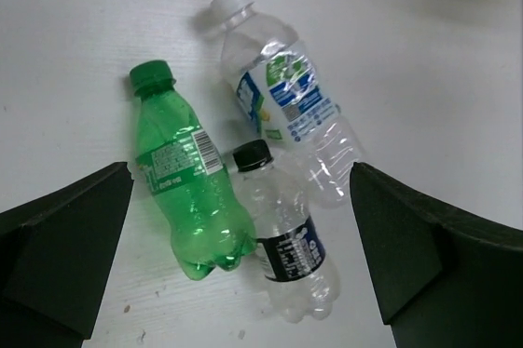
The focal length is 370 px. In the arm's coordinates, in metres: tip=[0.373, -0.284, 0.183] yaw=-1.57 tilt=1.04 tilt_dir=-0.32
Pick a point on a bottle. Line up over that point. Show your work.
Bottle: at (179, 159)
Where the gripper would land: (169, 164)
Gap right in the image ~ 0.006 m
Gap up in the image ~ 0.003 m
Image right, in the arm's axes = (cos(yaw), sin(yaw)) = (cos(-1.57), sin(-1.57)) = (0.001, -1.000)
Image up, in the arm's axes = (-sin(yaw), cos(yaw)) = (1.000, 0.001)
Move = gap right * image right + gap up * image up = 0.006 * (0.001, -1.000) + 0.003 * (1.000, 0.001) = (0.003, -0.006) m
New position = tip + move = (0.373, -0.284) + (0.003, -0.006) = (0.376, -0.290) m
Length of the move = sqrt(0.003**2 + (-0.006)**2) = 0.007 m
Already lined up (within 0.02 m)? 0.007 < 0.02, so yes
